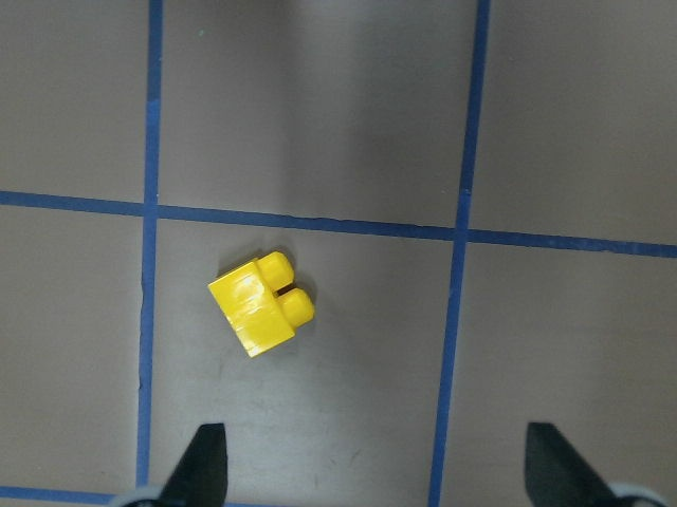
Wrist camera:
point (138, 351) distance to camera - 15.3 in
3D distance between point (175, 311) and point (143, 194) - 3.7 in
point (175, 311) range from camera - 15.2 in
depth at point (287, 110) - 14.7 in
